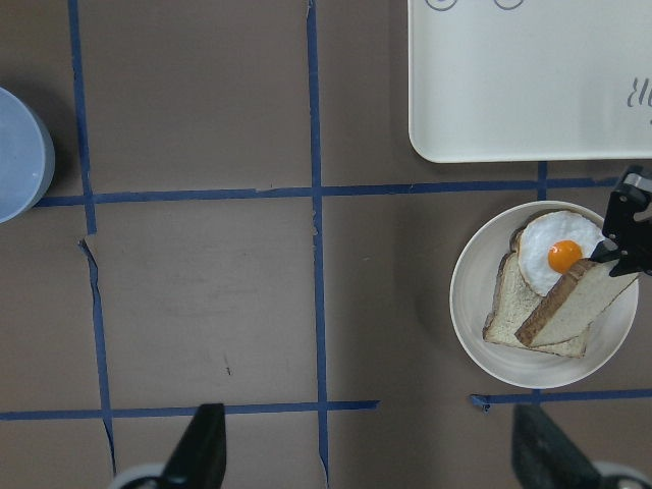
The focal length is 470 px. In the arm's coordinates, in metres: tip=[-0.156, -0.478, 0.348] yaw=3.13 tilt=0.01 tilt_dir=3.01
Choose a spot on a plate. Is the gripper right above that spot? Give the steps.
Plate: pixel (528, 369)
Spot straight below the gripper: (336, 263)
Error right in the picture ≈ 0.209 m
Error up in the picture ≈ -0.119 m
Picture right, in the arm's axes = (cos(yaw), sin(yaw)) = (cos(3.13), sin(3.13)) = (-1.000, 0.012)
Picture up, in the arm's axes = (-sin(yaw), cos(yaw)) = (-0.012, -1.000)
Move = error right × picture right + error up × picture up = 0.209 × (-1.000, 0.012) + (-0.119) × (-0.012, -1.000) = (-0.208, 0.122) m
New position = tip + move = (-0.156, -0.478) + (-0.208, 0.122) = (-0.364, -0.356) m
Distance to move = √((-0.208)² + 0.122²) = 0.241 m
Lined up (within 0.02 m)? 0.241 ≥ 0.02, so no
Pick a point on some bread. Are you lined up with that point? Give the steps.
Bread: pixel (585, 290)
Spot straight below the gripper: (336, 263)
Error right in the picture ≈ 0.221 m
Error up in the picture ≈ -0.014 m
Picture right, in the arm's axes = (cos(yaw), sin(yaw)) = (cos(3.13), sin(3.13)) = (-1.000, 0.012)
Picture up, in the arm's axes = (-sin(yaw), cos(yaw)) = (-0.012, -1.000)
Move = error right × picture right + error up × picture up = 0.221 × (-1.000, 0.012) + (-0.014) × (-0.012, -1.000) = (-0.221, 0.017) m
New position = tip + move = (-0.156, -0.478) + (-0.221, 0.017) = (-0.377, -0.461) m
Distance to move = √((-0.221)² + 0.017²) = 0.222 m
Lined up (within 0.02 m)? 0.222 ≥ 0.02, so no
